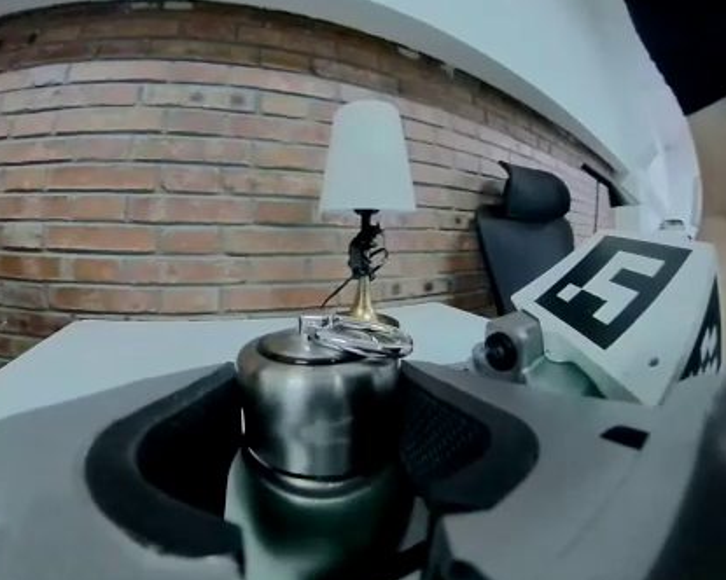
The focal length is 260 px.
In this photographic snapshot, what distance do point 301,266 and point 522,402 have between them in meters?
0.52

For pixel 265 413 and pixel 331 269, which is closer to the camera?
pixel 265 413

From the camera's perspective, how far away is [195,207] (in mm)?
424

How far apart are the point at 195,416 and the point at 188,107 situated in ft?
1.91

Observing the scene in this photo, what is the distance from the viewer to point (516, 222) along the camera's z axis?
2.421ft

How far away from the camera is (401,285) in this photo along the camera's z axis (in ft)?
2.26

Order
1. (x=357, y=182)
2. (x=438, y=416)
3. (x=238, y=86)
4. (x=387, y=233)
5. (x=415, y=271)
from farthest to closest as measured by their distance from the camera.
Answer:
(x=415, y=271) → (x=387, y=233) → (x=238, y=86) → (x=357, y=182) → (x=438, y=416)

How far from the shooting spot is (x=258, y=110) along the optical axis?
1.440ft

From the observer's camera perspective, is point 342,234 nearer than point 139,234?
No

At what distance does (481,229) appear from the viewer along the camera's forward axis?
66.7 cm

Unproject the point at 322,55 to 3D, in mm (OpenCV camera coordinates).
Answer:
(-77, -556, 472)

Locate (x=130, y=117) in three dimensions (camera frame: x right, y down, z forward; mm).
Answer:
(-448, -321, 321)

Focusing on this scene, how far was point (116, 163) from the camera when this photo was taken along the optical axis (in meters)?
0.33

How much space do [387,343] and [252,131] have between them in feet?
1.77

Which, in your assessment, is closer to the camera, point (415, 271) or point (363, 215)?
point (363, 215)

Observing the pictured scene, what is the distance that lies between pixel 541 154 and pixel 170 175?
52.01 inches

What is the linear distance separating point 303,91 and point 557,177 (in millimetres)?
882

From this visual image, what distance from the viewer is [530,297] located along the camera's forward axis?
0.13 meters

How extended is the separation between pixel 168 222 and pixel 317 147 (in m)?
0.35

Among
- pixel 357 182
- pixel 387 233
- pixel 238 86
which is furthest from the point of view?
pixel 387 233

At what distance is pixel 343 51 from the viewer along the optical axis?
0.49 metres

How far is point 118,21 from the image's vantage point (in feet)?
0.76

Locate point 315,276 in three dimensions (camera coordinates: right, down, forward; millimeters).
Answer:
(-102, -27, 571)
